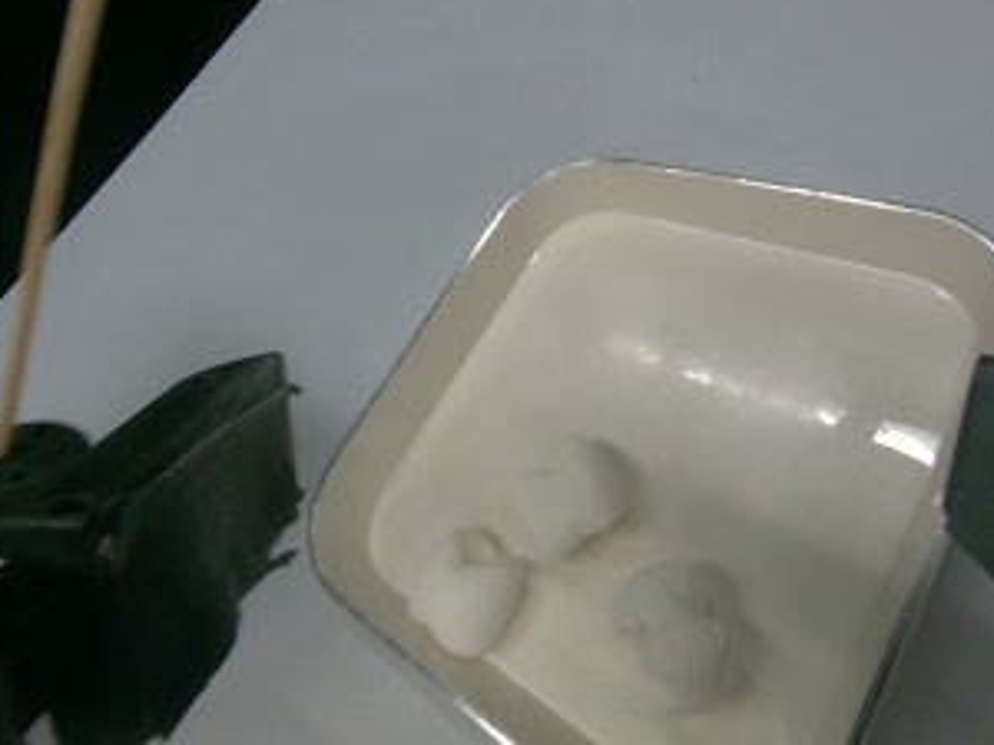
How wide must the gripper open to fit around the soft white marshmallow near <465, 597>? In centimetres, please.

Roughly 2.5 centimetres.

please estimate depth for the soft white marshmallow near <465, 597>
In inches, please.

I'd say 6.9 inches.

